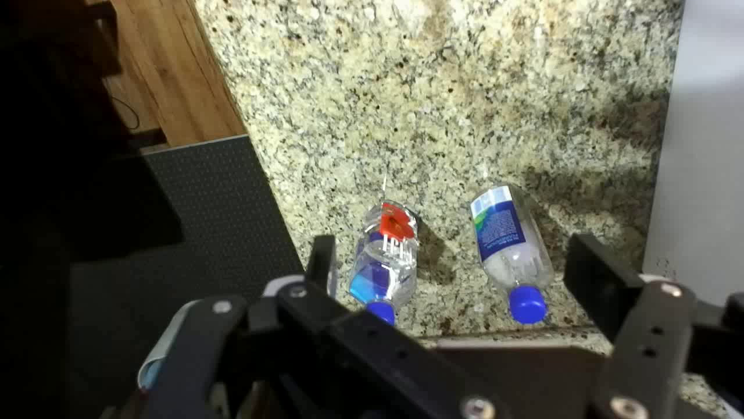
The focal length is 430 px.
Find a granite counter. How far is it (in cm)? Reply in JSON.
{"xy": [407, 87], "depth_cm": 46.0}
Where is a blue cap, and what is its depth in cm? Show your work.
Location: (527, 304)
Endpoints: (526, 285), (528, 324)
Span in pixels = sqrt((528 - 526)^2 + (324 - 285)^2) = 39 px
True span: about 3.5 cm
Distance = focal length * true span / span in pixels = 430 * 3.5 / 39 = 38.6 cm
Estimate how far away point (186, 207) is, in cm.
164.7
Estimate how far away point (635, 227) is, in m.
0.532
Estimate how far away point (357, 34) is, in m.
0.434
